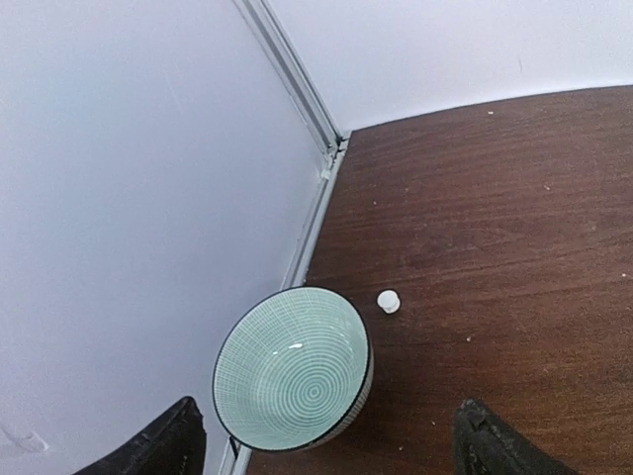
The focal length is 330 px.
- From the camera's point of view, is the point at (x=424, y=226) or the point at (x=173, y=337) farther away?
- The point at (x=424, y=226)
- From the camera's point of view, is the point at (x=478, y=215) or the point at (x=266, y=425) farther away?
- The point at (x=478, y=215)
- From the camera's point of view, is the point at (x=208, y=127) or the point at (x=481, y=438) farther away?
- The point at (x=208, y=127)
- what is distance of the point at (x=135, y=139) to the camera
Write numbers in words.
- Nine inches
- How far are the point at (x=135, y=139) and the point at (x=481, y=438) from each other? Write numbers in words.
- Eleven inches
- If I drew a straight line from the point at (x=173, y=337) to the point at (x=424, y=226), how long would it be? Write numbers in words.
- Nine inches
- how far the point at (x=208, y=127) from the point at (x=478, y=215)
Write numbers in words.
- Eleven inches
